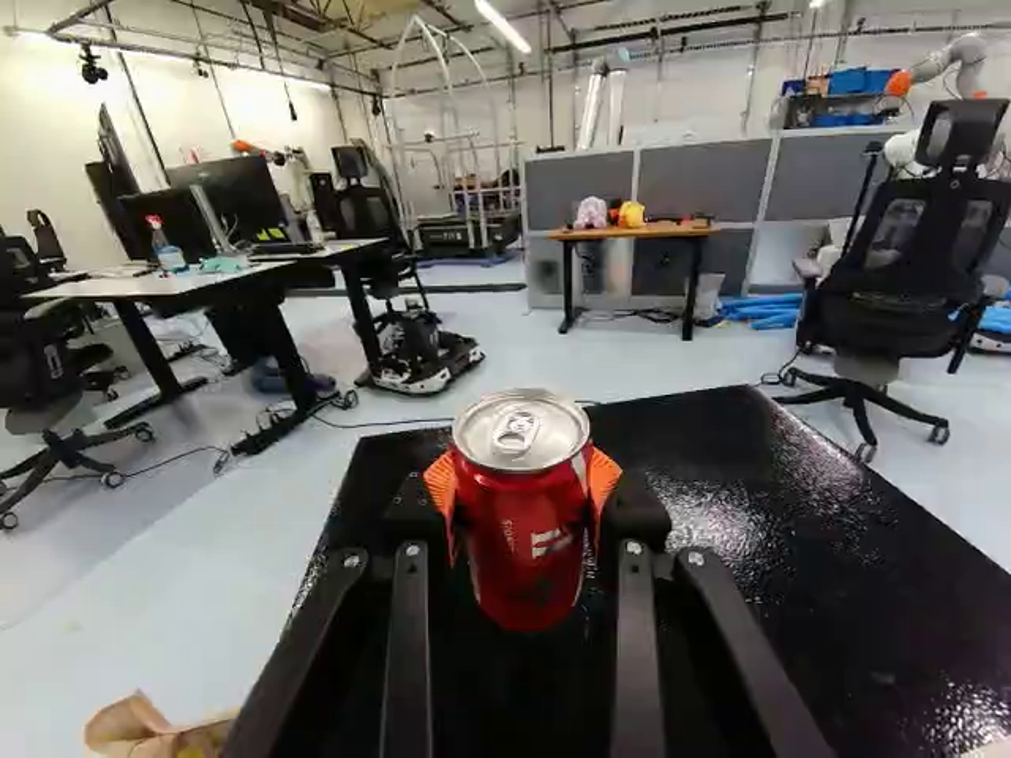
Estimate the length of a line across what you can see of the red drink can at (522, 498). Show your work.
Actual span: about 11.4 cm
Endpoints: (522, 389), (522, 630)
Span in the image = 630 - 389 = 241 px
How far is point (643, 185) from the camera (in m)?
2.65
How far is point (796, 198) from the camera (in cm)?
252.4
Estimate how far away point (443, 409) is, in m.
2.01
